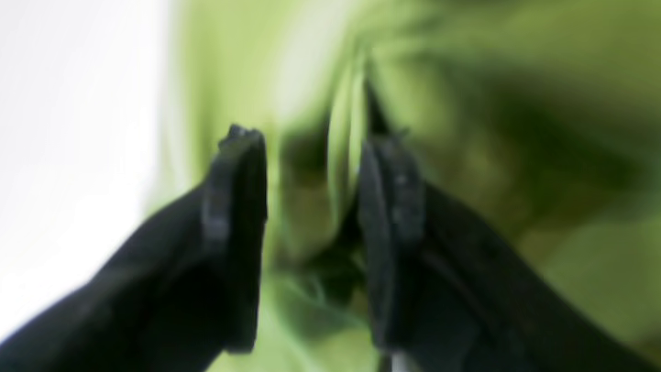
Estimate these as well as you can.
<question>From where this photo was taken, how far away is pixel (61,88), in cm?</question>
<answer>24.3 centimetres.</answer>
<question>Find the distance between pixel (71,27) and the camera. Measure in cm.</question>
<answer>24.0 centimetres.</answer>
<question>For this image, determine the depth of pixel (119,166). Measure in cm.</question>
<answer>22.9 centimetres.</answer>
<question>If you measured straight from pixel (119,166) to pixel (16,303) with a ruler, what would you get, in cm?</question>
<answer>9.8 centimetres.</answer>
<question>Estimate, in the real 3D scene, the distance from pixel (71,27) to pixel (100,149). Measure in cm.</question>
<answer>6.2 centimetres.</answer>
